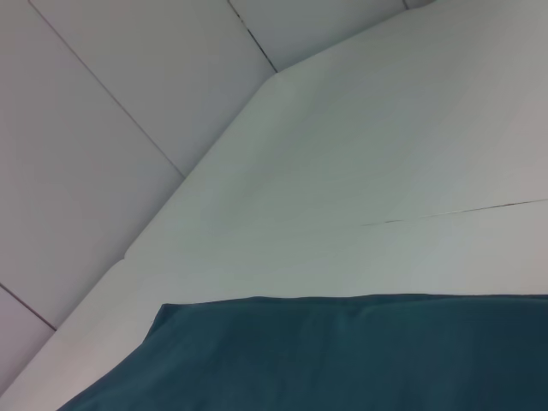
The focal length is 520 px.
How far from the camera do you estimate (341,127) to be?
76.5cm

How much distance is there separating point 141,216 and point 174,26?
1.318 ft

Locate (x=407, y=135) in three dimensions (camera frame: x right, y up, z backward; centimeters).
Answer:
(15.3, 8.6, -62.2)

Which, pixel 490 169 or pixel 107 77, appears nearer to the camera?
pixel 490 169

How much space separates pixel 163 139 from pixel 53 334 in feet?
1.37

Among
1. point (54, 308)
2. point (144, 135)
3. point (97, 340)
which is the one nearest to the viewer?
point (97, 340)

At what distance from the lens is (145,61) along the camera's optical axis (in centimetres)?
103.9

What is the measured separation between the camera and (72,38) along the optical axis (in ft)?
3.09

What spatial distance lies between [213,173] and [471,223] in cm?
61.4

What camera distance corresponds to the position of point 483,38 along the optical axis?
69.8 cm

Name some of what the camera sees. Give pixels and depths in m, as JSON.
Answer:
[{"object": "shirt", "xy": [342, 351], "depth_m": 0.416}]

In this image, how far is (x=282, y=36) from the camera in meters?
1.18

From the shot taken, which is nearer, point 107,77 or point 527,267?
point 527,267

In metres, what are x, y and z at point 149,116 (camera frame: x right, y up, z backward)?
(-0.258, 0.181, -1.038)

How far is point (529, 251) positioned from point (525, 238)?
0.049 ft

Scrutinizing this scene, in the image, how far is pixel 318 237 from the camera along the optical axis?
571 millimetres

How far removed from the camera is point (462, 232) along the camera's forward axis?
43.8 centimetres

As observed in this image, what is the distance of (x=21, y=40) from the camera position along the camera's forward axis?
34.69 inches
